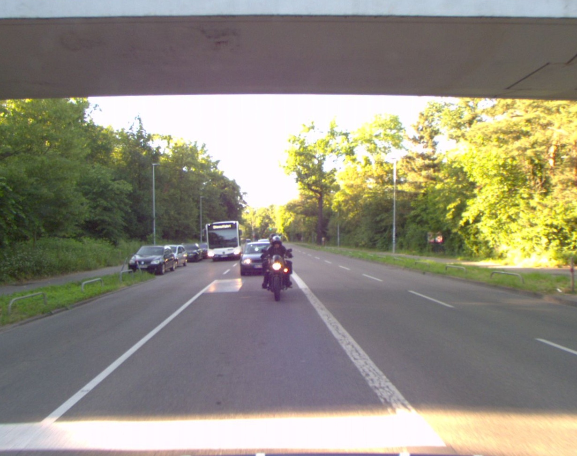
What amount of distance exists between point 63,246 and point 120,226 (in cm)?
886

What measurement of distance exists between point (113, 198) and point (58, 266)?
12895 millimetres

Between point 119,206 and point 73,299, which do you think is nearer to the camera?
point 73,299

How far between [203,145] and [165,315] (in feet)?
212

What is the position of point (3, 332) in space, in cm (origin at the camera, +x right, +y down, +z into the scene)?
(-571, 207, 804)

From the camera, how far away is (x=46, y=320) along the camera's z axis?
9308 millimetres

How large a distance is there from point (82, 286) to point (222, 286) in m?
5.05

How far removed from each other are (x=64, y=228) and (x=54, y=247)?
6787 mm

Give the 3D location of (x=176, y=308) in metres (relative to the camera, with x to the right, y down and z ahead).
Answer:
(-2.84, 1.99, 10.36)

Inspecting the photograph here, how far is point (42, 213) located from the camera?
18.4 meters

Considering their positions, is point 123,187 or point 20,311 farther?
point 123,187

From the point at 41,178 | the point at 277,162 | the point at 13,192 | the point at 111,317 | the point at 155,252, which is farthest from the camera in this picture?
the point at 277,162

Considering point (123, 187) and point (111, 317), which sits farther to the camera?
point (123, 187)

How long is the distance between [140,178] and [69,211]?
95.2 ft

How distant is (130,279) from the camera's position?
57.0 ft

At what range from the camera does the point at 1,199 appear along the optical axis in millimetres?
14221

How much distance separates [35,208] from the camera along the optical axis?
15.8 metres

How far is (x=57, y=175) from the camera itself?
57.8ft

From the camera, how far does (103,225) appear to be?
30.2m

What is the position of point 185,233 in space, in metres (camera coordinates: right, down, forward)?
(-13.39, 0.73, 53.18)

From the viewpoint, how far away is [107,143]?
4525cm

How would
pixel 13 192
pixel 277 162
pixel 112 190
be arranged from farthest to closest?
1. pixel 277 162
2. pixel 112 190
3. pixel 13 192

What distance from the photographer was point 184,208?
53.8 metres
